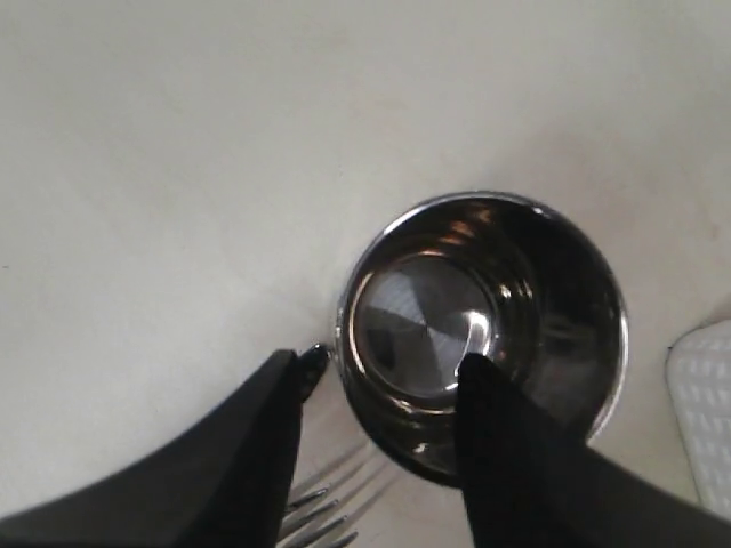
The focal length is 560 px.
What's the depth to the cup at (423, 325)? Its depth is about 20.4 cm.
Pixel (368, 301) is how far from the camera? Somewhere near 20.3 cm.
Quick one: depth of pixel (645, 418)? Pixel (645, 418) sits about 21.3 cm away.
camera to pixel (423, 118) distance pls Estimated at 21.9 cm.
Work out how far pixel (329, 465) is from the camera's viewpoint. About 20.5 cm from the camera.
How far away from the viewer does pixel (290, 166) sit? Roughly 21.3 cm from the viewpoint.
